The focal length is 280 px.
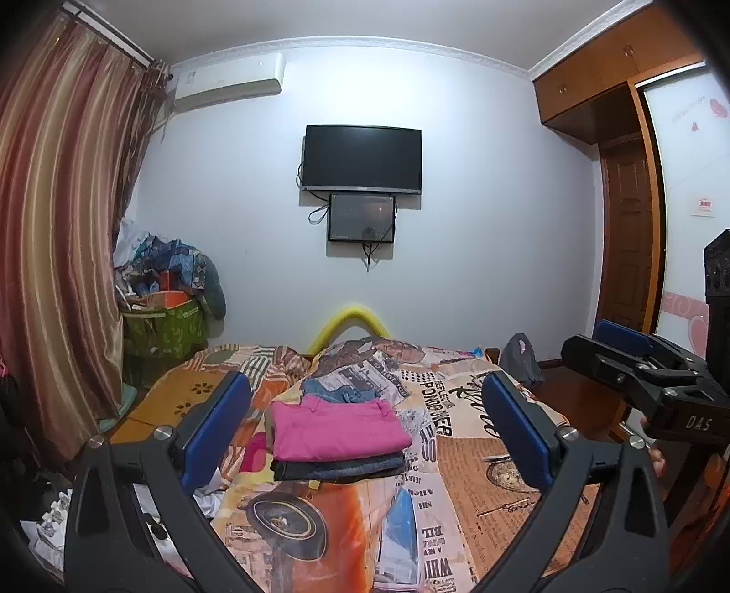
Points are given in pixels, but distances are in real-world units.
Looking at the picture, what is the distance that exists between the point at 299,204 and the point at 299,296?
57.8 centimetres

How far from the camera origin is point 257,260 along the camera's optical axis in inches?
65.95

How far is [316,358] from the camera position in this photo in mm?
1055

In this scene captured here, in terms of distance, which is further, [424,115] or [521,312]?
[521,312]

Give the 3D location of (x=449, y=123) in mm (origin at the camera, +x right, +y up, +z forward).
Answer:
(569, 1163, 1595)

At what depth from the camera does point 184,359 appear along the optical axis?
4.339ft

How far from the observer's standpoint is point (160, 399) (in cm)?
65.5

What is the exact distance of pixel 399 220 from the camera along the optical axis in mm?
1699

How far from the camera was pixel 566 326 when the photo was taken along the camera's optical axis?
194.2 centimetres

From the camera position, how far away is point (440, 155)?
5.370ft

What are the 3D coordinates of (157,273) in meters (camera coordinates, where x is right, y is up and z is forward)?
(-1.243, 0.123, 1.333)

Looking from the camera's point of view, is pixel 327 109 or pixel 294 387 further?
pixel 327 109

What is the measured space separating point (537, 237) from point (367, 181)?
131.2 centimetres

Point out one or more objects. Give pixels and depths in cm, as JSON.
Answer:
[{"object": "television", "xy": [363, 158], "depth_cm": 154.4}, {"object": "bed", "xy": [456, 456], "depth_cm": 48.2}]

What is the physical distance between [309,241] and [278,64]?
1279 mm

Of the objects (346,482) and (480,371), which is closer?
(346,482)

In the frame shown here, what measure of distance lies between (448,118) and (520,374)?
5.865ft

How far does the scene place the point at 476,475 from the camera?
1.360ft
